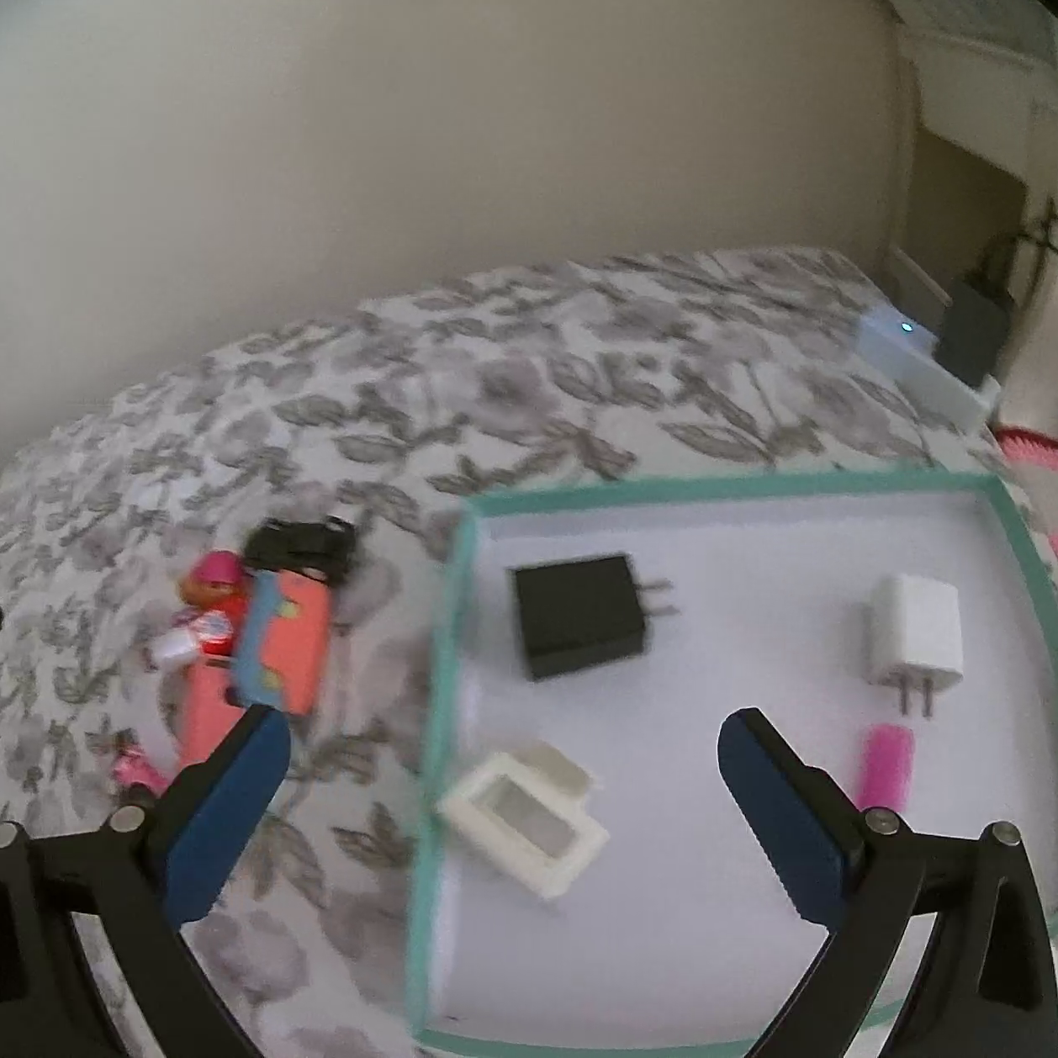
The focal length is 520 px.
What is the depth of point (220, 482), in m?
0.354
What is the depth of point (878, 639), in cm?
17.5
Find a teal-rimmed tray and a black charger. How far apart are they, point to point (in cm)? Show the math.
Teal-rimmed tray: at (444, 637), depth ≈ 20.6 cm
Black charger: at (579, 612), depth ≈ 19.8 cm
Offset in the image plane ≈ 5.4 cm
Depth offset = 20.6 - 19.8 = 0.8 cm
Straight-line distance = √(offset in the image plane² + depth offset²) = √(5.4² + 0.8²) = 5.5 cm
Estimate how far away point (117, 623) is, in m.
0.301
